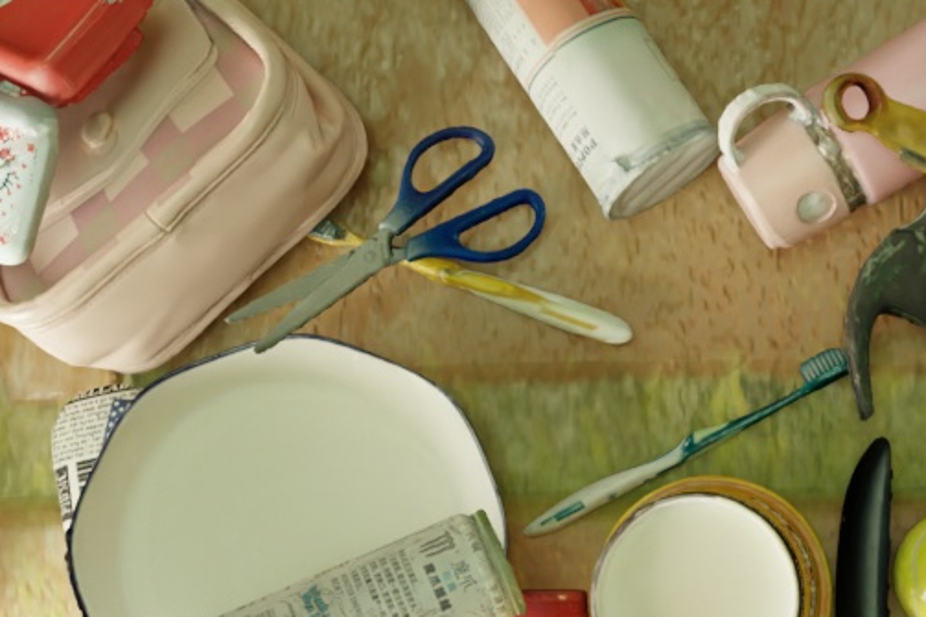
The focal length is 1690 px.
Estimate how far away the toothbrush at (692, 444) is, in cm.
85.1
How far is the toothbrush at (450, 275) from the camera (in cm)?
86.6
